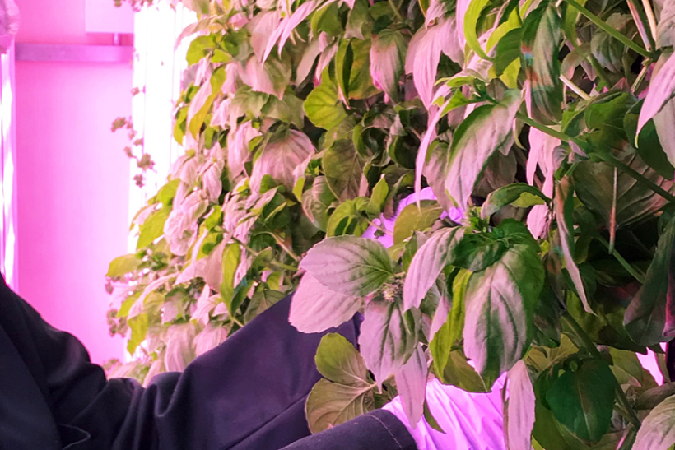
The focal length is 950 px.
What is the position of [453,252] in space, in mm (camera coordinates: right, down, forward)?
(71, 17, 583)

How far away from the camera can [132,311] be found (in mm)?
2071

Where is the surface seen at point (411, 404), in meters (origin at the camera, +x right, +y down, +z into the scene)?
(0.05, 0.12, 0.66)

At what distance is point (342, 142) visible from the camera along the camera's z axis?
123 centimetres

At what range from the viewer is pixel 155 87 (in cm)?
266

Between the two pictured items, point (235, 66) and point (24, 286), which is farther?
point (24, 286)

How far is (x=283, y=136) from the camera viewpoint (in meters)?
1.37

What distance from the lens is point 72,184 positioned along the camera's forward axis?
3.44 meters

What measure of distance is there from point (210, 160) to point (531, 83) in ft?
3.70

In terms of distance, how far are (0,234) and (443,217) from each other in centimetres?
223

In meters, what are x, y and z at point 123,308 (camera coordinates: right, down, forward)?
(-0.47, 0.18, 2.07)

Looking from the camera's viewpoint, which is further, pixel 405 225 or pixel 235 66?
pixel 235 66

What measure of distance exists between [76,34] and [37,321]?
2155 mm

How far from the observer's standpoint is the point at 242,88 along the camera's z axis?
1.42 meters

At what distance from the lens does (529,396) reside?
619mm

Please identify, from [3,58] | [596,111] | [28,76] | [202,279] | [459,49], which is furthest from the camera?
[28,76]

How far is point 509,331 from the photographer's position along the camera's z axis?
1.79ft

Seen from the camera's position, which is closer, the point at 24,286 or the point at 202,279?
the point at 202,279

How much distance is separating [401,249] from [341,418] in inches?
13.3

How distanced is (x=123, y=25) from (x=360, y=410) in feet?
8.52

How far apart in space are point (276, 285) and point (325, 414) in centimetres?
40

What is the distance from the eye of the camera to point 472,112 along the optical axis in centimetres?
60

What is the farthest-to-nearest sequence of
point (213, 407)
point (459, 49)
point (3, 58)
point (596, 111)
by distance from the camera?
point (3, 58) > point (213, 407) > point (459, 49) > point (596, 111)
